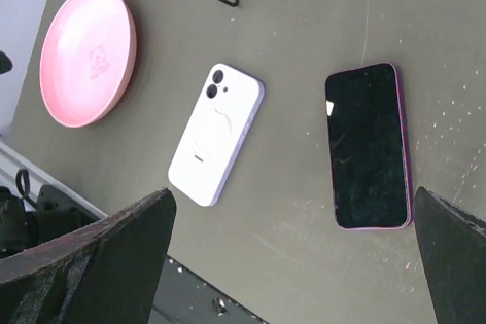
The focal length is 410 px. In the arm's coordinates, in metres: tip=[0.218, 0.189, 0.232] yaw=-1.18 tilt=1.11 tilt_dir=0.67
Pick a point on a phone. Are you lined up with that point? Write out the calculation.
Phone: pixel (363, 111)
Where the gripper would land, going straight down: (422, 206)
Gap right in the picture ≈ -0.045 m
Gap up in the picture ≈ 0.085 m
Picture right, in the arm's axes = (cos(yaw), sin(yaw)) = (cos(-1.18), sin(-1.18)) = (0.381, -0.925)
Picture up, in the arm's axes = (-sin(yaw), cos(yaw)) = (0.925, 0.381)
Move = gap right · picture right + gap up · picture up = -0.045 · (0.381, -0.925) + 0.085 · (0.925, 0.381) = (0.061, 0.074) m
Goal = tip + move = (0.218, 0.189) + (0.061, 0.074) = (0.279, 0.263) m
Length of the move = √(0.061² + 0.074²) = 0.096 m
Lined up (within 0.02 m)? 0.096 ≥ 0.02, so no
